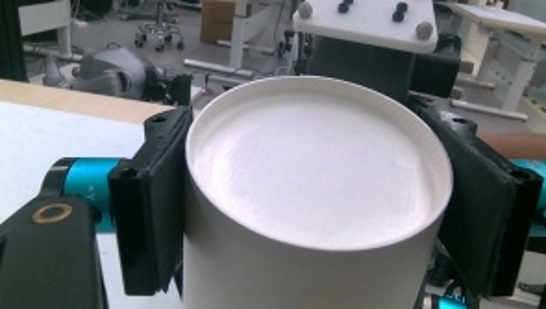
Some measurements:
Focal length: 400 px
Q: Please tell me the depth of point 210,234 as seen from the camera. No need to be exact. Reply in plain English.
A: The depth of point 210,234 is 8 cm.
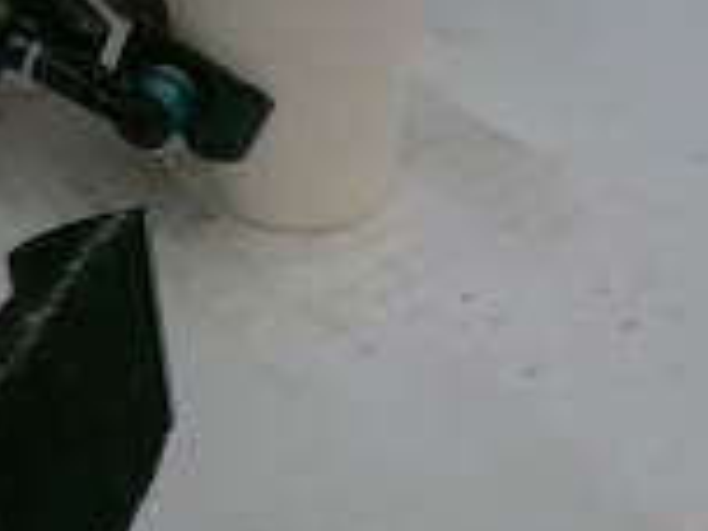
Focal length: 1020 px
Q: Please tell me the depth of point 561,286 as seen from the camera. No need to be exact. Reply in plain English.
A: The depth of point 561,286 is 28 cm.
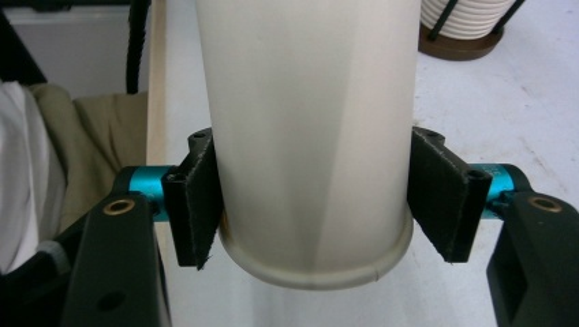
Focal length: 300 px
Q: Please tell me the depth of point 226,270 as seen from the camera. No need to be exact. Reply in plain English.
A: The depth of point 226,270 is 17 cm.
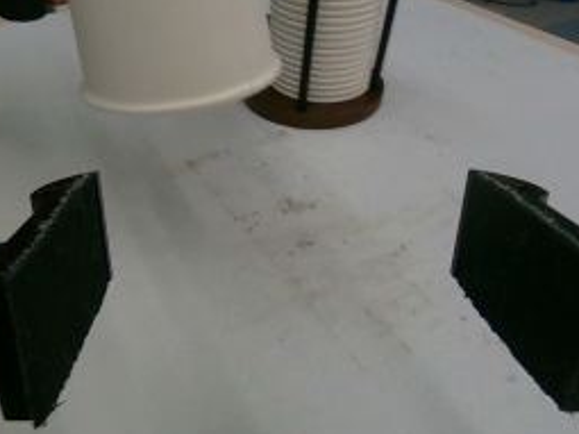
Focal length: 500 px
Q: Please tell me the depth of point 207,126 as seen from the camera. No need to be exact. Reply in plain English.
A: The depth of point 207,126 is 34 cm.
